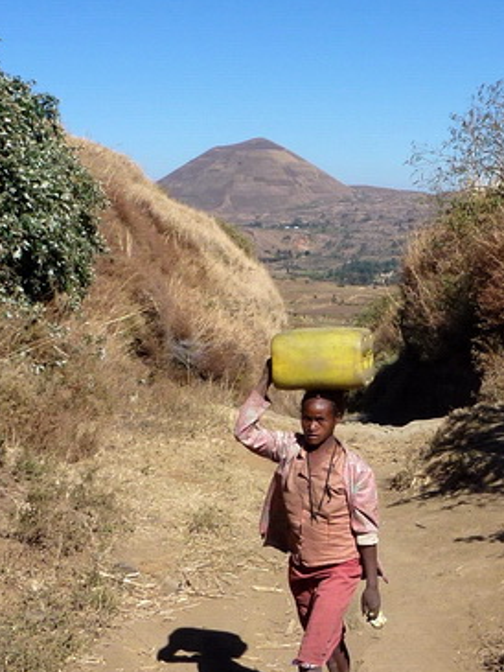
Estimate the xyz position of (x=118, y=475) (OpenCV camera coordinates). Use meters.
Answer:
(-1.29, 1.35, 9.25)

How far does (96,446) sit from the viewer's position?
971 cm

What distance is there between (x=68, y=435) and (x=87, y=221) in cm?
600

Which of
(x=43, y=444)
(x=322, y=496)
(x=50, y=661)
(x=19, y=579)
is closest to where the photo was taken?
(x=322, y=496)

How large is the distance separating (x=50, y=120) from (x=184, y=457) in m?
6.94

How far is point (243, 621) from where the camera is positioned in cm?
656

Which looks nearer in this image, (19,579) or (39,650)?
(39,650)

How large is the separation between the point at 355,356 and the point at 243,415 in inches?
27.8

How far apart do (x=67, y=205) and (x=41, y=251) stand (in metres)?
1.27

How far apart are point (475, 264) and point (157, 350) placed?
266 inches

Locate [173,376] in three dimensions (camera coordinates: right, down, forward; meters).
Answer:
(-1.30, 0.68, 15.97)

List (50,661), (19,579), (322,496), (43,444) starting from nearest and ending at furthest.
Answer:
(322,496) → (50,661) → (19,579) → (43,444)

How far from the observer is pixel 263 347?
64.7ft

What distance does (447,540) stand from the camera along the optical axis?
26.0ft

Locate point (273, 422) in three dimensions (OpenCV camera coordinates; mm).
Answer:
(335, 1366, 15091)

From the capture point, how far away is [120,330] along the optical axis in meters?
14.5

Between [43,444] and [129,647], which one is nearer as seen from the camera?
[129,647]

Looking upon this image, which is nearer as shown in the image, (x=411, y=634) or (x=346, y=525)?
(x=346, y=525)

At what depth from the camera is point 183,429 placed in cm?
1152

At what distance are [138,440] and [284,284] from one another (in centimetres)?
5767

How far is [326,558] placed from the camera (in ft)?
14.5

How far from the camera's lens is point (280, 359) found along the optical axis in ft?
14.3

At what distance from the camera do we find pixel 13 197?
11.5m
